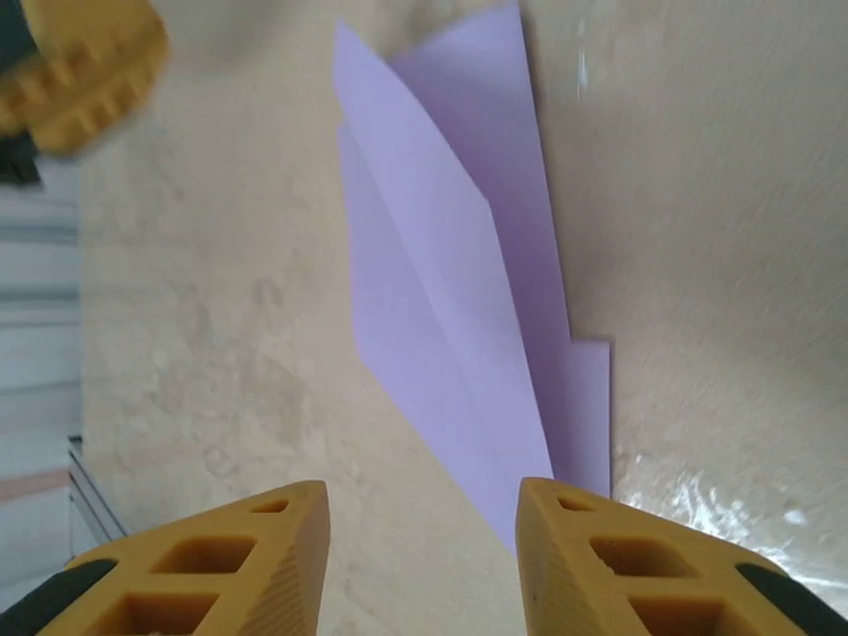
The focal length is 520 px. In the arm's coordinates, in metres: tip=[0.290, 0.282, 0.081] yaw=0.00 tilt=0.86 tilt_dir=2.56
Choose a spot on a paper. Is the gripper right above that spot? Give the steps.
Paper: at (543, 423)
Going straight down, the gripper lands at: (604, 430)
Gap right in the image ≈ -0.019 m
Gap up in the image ≈ -0.001 m
Image right, in the arm's axes = (cos(yaw), sin(yaw)) = (cos(0.00), sin(0.00)) = (1.000, 0.000)
Image up, in the arm's axes = (-sin(yaw), cos(yaw)) = (0.000, 1.000)
Move = gap right × image right + gap up × image up = -0.019 × (1.000, 0.000) + (-0.001) × (0.000, 1.000) = (-0.019, -0.001) m
Goal = tip + move = (0.290, 0.282) + (-0.019, -0.001) = (0.271, 0.281) m
Length of the move = √((-0.019)² + (-0.001)²) = 0.019 m
Lined up (within 0.02 m)? 0.019 < 0.02, so yes
